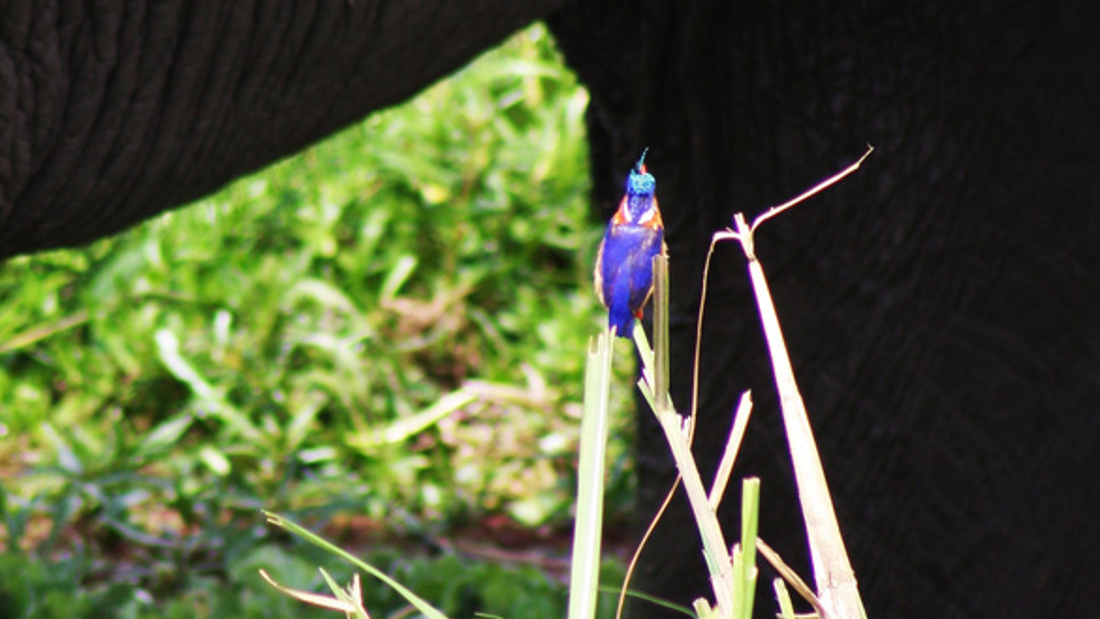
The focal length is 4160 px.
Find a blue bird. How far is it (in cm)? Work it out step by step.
Position in the image: (630, 251)
Opposite edges: (617, 332), (644, 153)
Apparent size = sqrt((644 - 617)^2 + (332 - 153)^2) = 181 px
Real size: about 12.0 cm
Depth = focal length * real size / apparent size = 4160 * 12.0 / 181 = 275.8 cm
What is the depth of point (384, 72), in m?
3.968
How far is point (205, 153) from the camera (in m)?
3.858
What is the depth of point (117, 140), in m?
3.771
